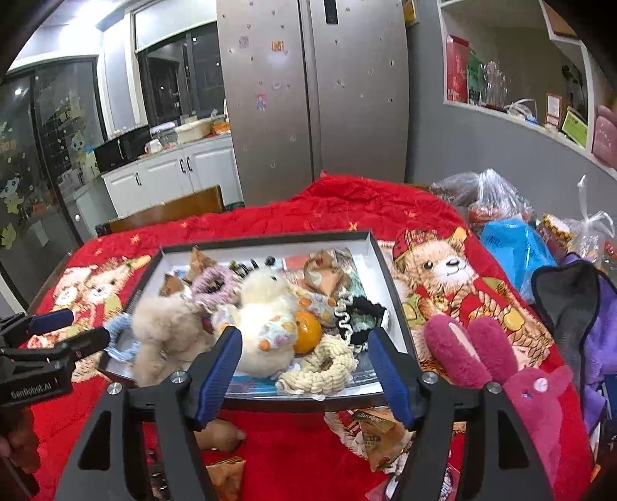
Relative to the camera, the spot at pixel (474, 182) sits at a depth of 16.0 inches.
Relative to the camera, the beige plush at (166, 327) sits at a depth of 6.4 inches.
Relative to the camera, the cream plush at (266, 320) sits at a depth of 6.5 inches.
Relative to the camera, the pink scrunchie at (212, 283) sits at a depth of 9.0 inches.
